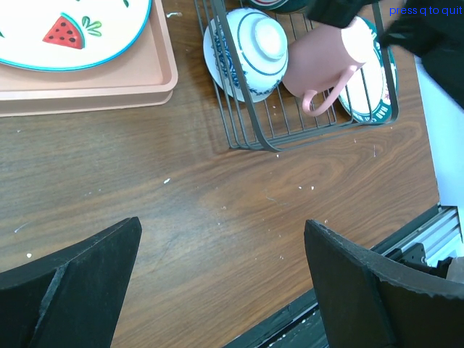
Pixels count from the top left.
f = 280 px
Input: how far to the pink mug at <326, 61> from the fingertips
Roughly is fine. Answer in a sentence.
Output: That's about 29 cm.
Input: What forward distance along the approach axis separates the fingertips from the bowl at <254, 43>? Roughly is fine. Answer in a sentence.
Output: The bowl at <254, 43> is 24 cm ahead.
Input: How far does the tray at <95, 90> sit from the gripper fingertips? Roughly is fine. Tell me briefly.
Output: 20 cm in a straight line.
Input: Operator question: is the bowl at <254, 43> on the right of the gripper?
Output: yes
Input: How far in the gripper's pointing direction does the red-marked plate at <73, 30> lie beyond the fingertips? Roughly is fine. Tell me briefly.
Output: Around 20 cm to go.
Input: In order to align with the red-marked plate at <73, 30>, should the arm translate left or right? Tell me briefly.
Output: Confirmed: left.
